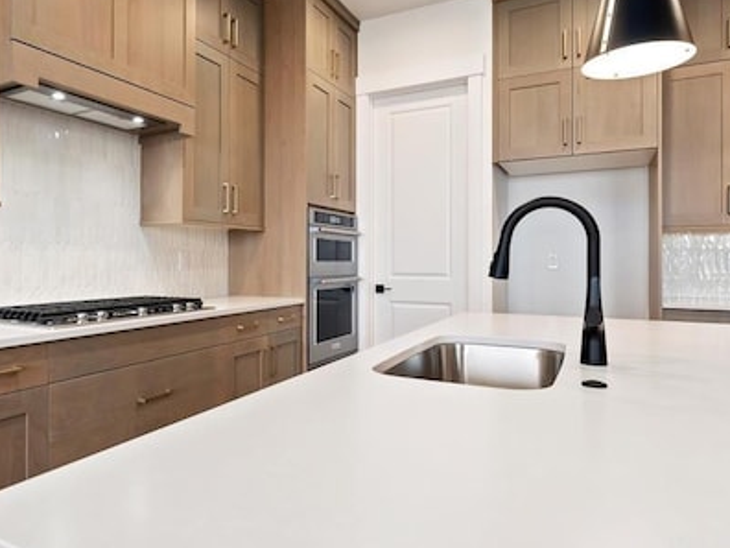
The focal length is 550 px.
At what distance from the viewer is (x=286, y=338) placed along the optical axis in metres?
3.09

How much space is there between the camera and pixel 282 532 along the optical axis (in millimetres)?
476

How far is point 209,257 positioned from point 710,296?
3.01 meters

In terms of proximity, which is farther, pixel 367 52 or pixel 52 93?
pixel 367 52

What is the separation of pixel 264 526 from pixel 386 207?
3538mm

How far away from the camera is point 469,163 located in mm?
3617

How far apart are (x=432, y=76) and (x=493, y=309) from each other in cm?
156

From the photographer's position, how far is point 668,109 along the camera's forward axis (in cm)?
339

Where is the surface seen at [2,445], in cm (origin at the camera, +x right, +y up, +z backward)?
(-107, -50, -152)

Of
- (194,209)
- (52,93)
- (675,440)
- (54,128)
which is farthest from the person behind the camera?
(194,209)

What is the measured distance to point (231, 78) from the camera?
299 centimetres

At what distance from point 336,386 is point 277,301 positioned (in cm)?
203

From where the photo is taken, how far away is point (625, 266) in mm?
3642

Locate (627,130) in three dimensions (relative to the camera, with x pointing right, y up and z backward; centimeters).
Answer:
(145, 81, -321)

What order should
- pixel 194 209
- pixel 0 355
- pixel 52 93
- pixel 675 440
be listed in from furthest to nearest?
pixel 194 209 → pixel 52 93 → pixel 0 355 → pixel 675 440

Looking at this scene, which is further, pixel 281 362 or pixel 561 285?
pixel 561 285

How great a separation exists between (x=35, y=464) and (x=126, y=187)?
4.74 ft

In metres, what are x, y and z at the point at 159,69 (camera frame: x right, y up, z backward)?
(-0.92, 0.92, -2.33)

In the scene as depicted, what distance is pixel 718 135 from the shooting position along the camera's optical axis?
3.32 m

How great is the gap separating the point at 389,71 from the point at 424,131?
0.48 meters

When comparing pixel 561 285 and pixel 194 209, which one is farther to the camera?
pixel 561 285

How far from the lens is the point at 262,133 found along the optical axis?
3303mm

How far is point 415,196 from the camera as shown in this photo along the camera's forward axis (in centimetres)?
386
